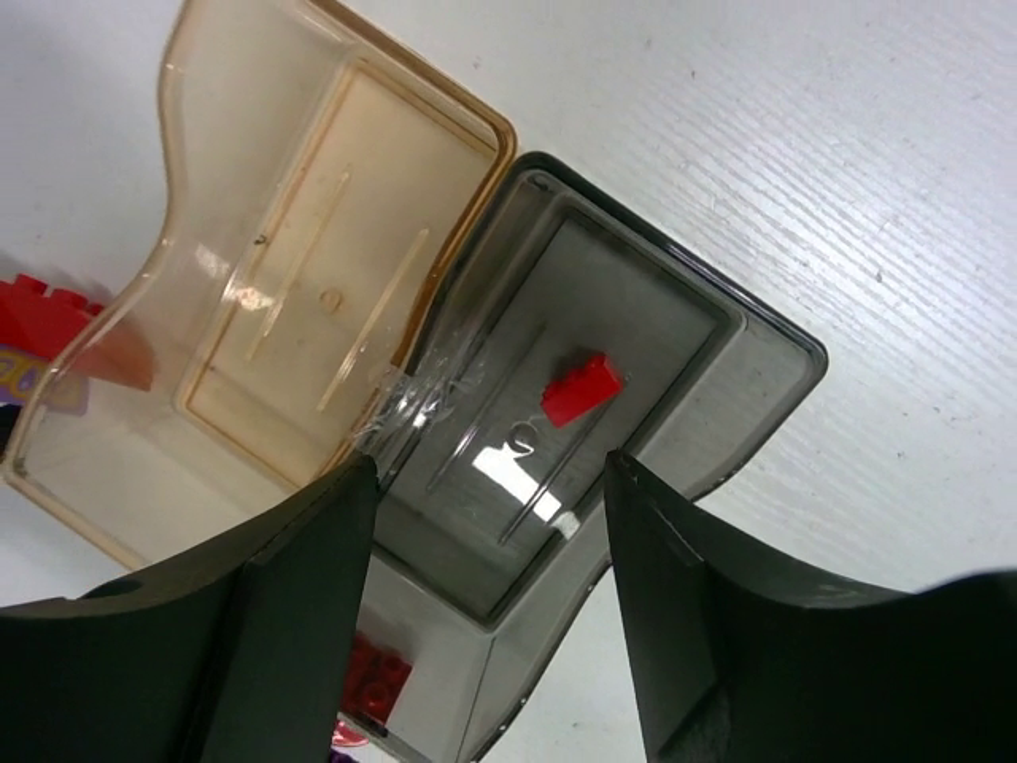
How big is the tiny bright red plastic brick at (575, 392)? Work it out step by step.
True size: about 2.4 cm
Edges: (546, 411), (613, 370)
Apparent size = sqrt((613 - 546)^2 + (411 - 370)^2) = 79 px
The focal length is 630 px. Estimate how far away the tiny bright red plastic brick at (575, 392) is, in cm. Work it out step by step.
Depth = focal length * true size / apparent size = 630 * 2.4 / 79 = 19.1 cm
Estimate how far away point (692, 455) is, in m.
0.206
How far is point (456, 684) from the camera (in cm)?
24.6
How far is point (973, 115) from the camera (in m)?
0.169
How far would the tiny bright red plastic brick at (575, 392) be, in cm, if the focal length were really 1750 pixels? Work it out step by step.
Depth = focal length * true size / apparent size = 1750 * 2.4 / 79 = 53.2 cm
